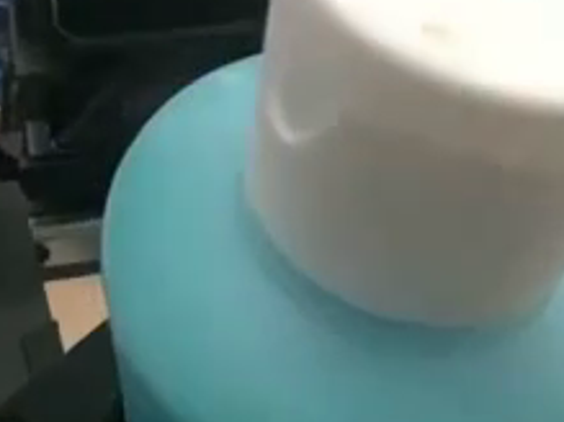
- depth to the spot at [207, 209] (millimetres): 69
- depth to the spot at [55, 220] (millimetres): 171
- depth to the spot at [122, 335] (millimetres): 69
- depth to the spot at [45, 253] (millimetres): 171
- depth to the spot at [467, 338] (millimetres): 64
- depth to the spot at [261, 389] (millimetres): 63
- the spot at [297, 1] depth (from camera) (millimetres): 53
